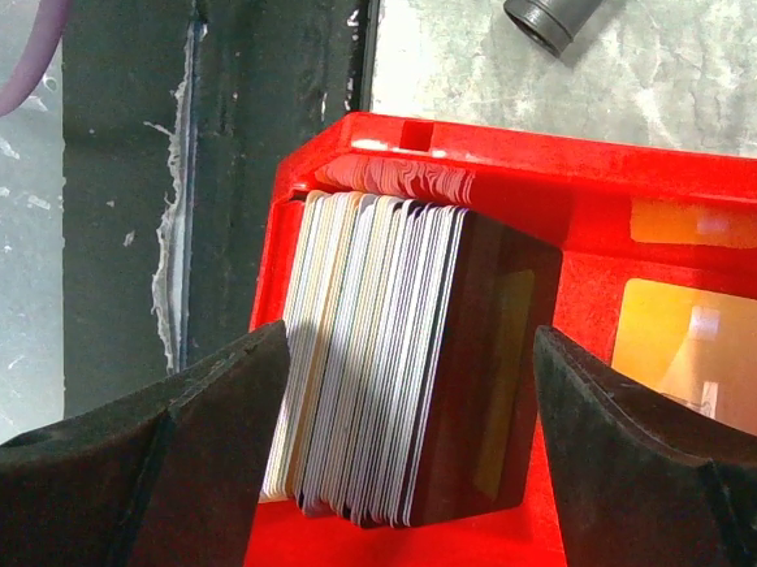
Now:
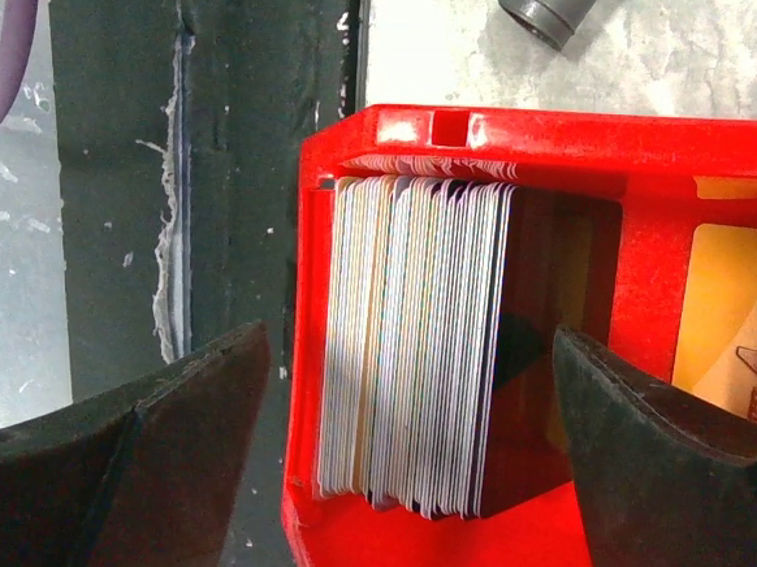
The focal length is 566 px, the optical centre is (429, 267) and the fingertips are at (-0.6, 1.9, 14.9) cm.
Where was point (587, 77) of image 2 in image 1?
[582, 82]
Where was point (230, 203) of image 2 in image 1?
[234, 187]
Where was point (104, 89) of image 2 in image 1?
[114, 71]
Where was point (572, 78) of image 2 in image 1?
[568, 83]
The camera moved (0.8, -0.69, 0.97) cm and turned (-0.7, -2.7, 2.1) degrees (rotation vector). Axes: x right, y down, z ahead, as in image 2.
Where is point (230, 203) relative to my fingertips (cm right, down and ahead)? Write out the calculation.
Same point in image 1: (234, 187)
Lens distortion: small
Corrected for the turn = (234, 187) rotated by (0.7, 2.7, -2.1) degrees = (260, 188)
Parallax in x = 260 - 230 = 30 px
Pixels from centre = 260 - 429 = -169 px
Depth = (focal length · move right - pixels from centre · move ahead) / parallax = (566 · 0.8 - (-169) · 0.97) / 30 = (452.8 - (-163.93)) / 30 = 616.73 / 30 = 20.6 cm
Right of the camera = (x - centre x) · depth / focal length = (230 - 429) · 20.6 / 566 = -7.2 cm
Down from the camera = (y - centre y) · depth / focal length = (203 - 267) · 20.6 / 566 = -2.3 cm
Offset = (right, down, depth) - fingertips = (-7.2, -2.3, 20.6) - (-0.6, 1.9, 14.9) = (-6.6, -4.2, 5.7) cm
Between the fingers? no
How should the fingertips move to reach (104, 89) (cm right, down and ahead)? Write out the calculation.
Same point in image 1: (114, 71)
Lens distortion: small
Corrected for the turn = (114, 71) rotated by (0.7, 2.7, -2.1) degrees = (140, 79)
Parallax in x = 140 - 104 = 36 px
Pixels from centre = 140 - 429 = -289 px
Depth = (focal length · move right - pixels from centre · move ahead) / parallax = (566 · 0.8 - (-289) · 0.97) / 36 = (452.8 - (-280.33)) / 36 = 733.13 / 36 = 20.4 cm
Right of the camera = (x - centre x) · depth / focal length = (104 - 429) · 20.4 / 566 = -11.7 cm
Down from the camera = (y - centre y) · depth / focal length = (89 - 267) · 20.4 / 566 = -6.4 cm
Offset = (right, down, depth) - fingertips = (-11.7, -6.4, 20.4) - (-0.6, 1.9, 14.9) = (-11.1, -8.3, 5.5) cm
Between the fingers? no
